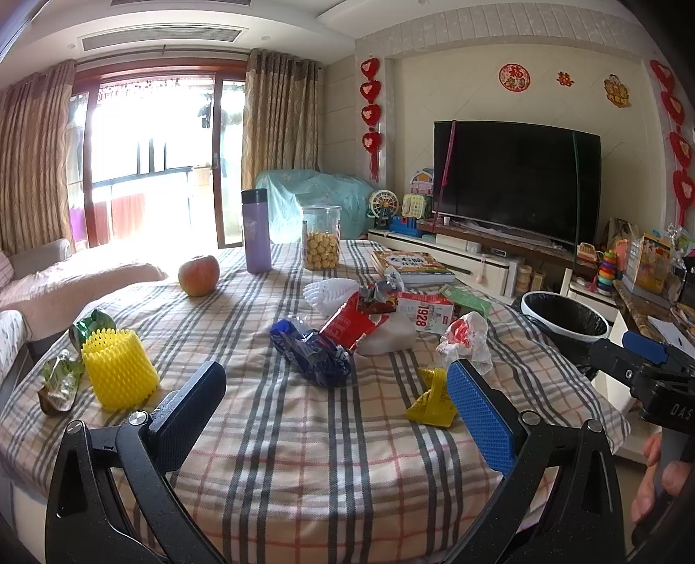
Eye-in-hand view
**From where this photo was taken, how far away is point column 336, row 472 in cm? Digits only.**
17.9

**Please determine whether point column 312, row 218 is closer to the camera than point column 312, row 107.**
yes

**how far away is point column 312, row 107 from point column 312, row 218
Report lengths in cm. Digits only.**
268.9

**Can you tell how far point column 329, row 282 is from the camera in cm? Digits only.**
41.0

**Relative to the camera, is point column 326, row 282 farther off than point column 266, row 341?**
yes

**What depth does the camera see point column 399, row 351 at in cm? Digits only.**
33.4

